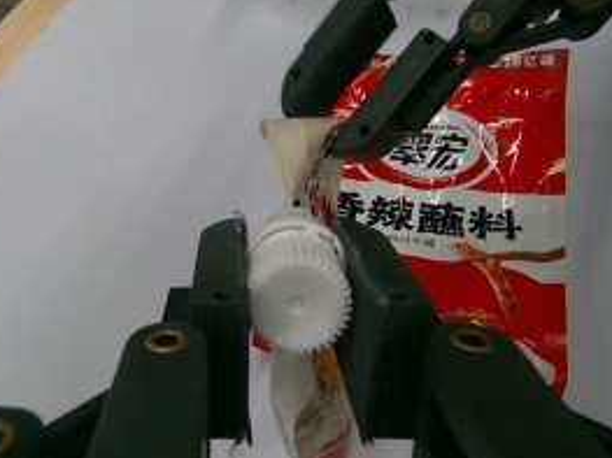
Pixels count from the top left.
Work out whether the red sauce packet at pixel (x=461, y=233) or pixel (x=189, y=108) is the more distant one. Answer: Pixel (x=189, y=108) sits farther back.
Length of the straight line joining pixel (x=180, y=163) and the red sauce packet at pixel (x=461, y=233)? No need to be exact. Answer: About 19 cm.
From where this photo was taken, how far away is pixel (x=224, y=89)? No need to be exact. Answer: 38 cm, roughly.
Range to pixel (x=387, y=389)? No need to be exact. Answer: The camera is 8 cm from pixel (x=387, y=389).
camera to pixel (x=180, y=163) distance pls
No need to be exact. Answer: 35 cm.
